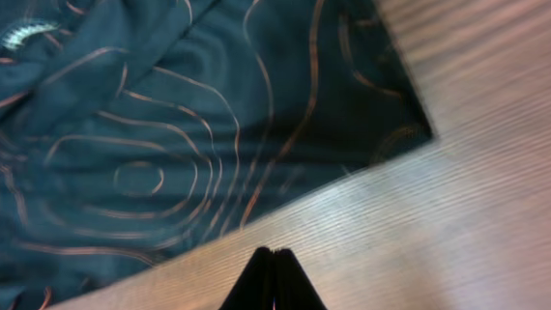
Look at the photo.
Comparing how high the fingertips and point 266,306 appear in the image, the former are higher.
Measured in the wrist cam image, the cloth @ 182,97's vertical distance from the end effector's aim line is 0.031 m up.
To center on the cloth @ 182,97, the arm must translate left.
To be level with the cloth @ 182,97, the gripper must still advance 0.078 m.
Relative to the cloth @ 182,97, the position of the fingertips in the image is lower.
